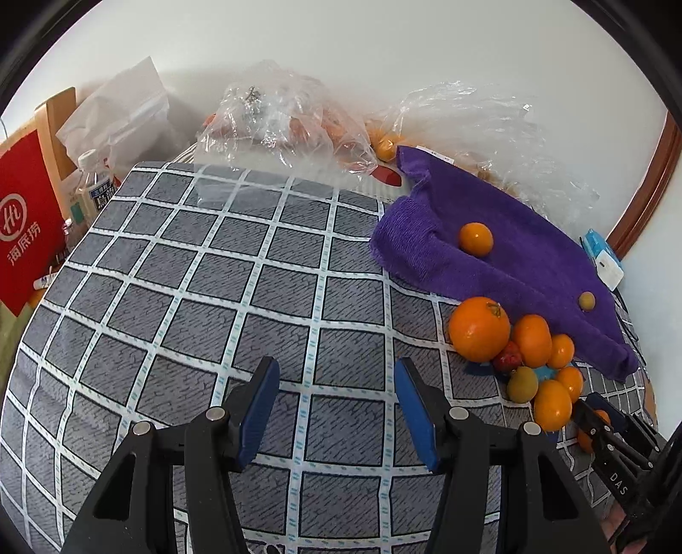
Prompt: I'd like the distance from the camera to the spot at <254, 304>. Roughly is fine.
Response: 15 centimetres

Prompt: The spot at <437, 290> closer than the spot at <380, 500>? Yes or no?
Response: no

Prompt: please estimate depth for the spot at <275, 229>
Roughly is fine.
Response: 19 centimetres

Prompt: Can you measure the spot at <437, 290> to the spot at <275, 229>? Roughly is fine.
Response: 13 centimetres

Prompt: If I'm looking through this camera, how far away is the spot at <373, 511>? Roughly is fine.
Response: 9 centimetres

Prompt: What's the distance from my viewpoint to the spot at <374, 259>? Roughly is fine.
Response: 18 centimetres

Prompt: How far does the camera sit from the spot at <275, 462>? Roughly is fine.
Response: 10 centimetres

